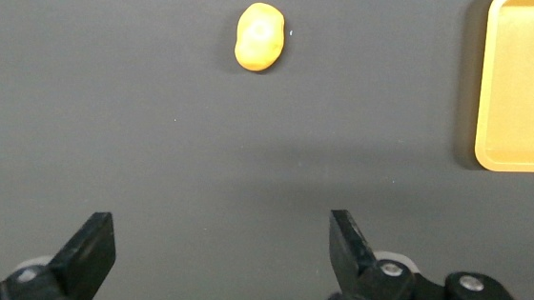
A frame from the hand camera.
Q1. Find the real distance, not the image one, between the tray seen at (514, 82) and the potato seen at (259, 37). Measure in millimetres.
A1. 383 millimetres

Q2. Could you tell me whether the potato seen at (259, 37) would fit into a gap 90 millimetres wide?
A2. yes

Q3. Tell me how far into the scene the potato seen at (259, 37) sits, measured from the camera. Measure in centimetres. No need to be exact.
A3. 50 centimetres

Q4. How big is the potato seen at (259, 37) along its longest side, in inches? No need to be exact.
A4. 4 inches

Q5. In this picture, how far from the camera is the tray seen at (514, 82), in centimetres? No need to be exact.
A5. 54 centimetres

